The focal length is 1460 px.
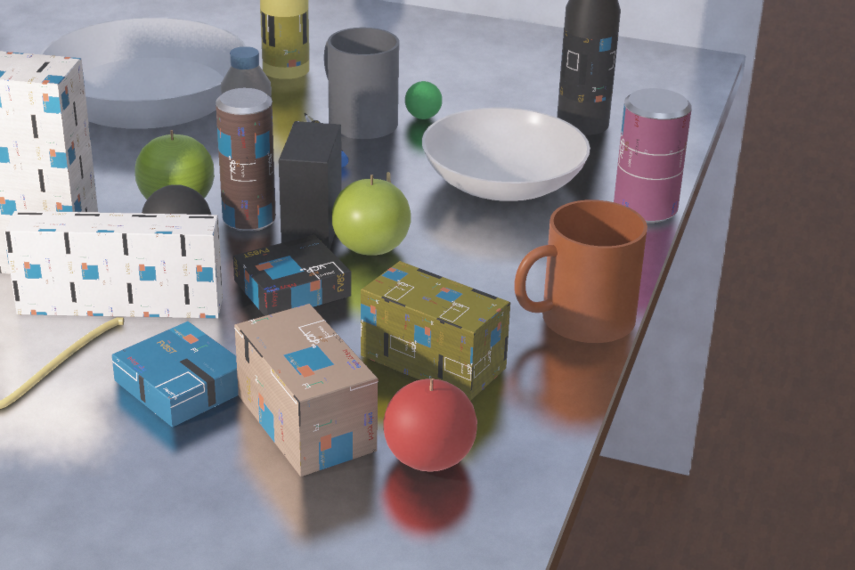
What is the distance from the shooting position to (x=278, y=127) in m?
1.637

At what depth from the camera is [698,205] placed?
197.4 centimetres

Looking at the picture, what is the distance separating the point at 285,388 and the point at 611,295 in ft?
1.048

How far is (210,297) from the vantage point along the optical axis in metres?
1.296

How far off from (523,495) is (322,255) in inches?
13.67

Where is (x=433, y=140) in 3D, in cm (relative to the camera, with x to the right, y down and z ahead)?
(0.6, -15.3, 154.6)

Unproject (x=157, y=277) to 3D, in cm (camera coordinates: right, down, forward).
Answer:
(-23.8, -0.7, 128.5)

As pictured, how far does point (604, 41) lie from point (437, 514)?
2.235 feet

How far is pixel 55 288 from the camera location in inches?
50.80

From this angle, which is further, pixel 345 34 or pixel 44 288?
pixel 345 34

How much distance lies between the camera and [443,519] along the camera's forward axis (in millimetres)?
1089

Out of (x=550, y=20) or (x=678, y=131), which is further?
(x=550, y=20)

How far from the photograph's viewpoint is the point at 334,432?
1121mm

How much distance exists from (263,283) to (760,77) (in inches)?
94.62

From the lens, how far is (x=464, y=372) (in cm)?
120.2

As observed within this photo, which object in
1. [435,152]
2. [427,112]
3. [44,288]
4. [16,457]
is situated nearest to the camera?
[16,457]

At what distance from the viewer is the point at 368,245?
4.514 ft
